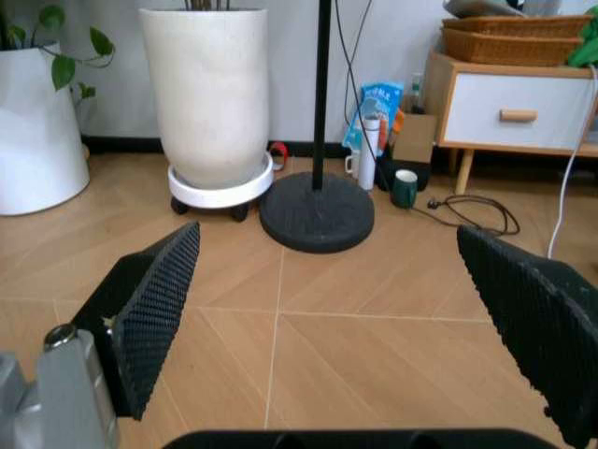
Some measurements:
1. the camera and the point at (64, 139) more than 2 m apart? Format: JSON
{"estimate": false}
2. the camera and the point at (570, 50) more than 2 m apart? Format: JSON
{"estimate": false}
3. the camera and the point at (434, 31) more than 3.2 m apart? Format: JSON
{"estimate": false}
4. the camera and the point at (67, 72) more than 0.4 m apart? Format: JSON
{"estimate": true}
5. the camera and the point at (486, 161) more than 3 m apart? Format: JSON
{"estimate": false}
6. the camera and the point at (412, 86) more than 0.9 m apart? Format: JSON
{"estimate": true}
